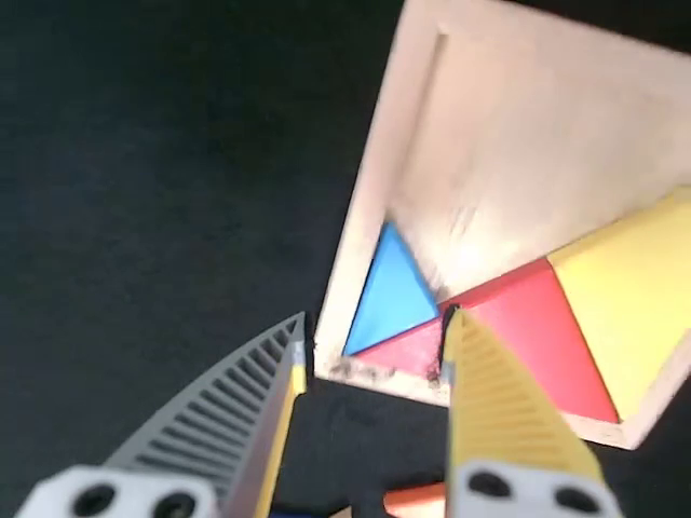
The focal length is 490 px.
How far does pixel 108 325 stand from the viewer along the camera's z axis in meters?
0.165

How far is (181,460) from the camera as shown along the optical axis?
8.1 cm

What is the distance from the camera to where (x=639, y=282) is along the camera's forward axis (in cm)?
14.6

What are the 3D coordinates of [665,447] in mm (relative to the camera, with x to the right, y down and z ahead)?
(123, 72, 181)

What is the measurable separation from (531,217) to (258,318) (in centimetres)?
9.0

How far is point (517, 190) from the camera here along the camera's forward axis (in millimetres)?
139

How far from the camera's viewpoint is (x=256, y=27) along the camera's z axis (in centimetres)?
12.4

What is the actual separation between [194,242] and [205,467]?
0.083m

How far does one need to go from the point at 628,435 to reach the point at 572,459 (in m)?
0.116

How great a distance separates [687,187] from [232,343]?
0.477 feet

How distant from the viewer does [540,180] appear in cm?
13.7

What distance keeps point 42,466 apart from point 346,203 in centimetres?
16.4

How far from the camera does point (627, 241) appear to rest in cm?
14.1

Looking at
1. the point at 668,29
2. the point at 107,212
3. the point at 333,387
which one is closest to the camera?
the point at 668,29

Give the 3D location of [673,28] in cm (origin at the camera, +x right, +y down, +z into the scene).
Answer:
(8.5, -5.6, 12.2)

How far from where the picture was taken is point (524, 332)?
0.506 ft

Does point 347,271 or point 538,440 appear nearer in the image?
point 538,440

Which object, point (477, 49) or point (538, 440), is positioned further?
point (477, 49)

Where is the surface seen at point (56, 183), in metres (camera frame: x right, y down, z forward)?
(-0.081, -0.020, 0.144)

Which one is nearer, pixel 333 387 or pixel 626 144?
pixel 626 144

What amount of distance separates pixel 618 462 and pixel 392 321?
0.109 meters

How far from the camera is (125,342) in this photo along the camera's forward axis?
0.168m

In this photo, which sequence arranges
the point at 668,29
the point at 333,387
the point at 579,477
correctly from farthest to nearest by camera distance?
the point at 333,387, the point at 668,29, the point at 579,477
